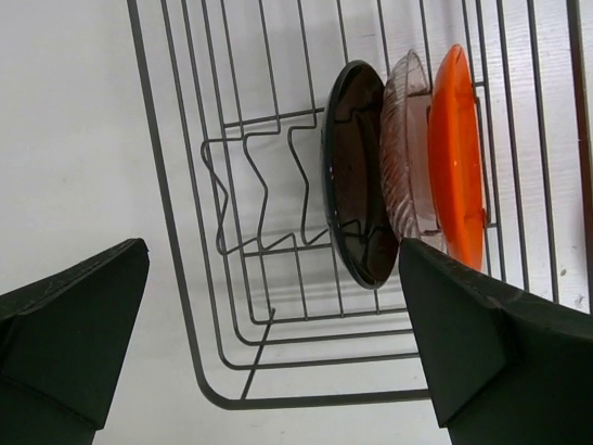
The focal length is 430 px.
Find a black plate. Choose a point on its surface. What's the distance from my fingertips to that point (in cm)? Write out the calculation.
Where the fingertips would meet: at (269, 247), depth ~ 14.9 cm
Black plate: at (365, 243), depth ~ 26.1 cm
Forward = object depth - fingertip depth = 26.1 - 14.9 = 11.2 cm
Right of the fingertips ~ 5.5 cm
Down from the fingertips ~ 1.0 cm
Total distance = sqrt(forward**2 + right**2 + down**2) = sqrt(11.2**2 + 5.5**2 + 1.0**2) = 12.5 cm
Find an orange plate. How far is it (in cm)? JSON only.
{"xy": [452, 125], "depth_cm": 21.7}
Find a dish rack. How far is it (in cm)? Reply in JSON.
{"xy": [247, 24], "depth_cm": 35.6}
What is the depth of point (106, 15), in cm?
37.1
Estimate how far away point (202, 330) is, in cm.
39.5
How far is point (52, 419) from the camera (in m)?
0.088
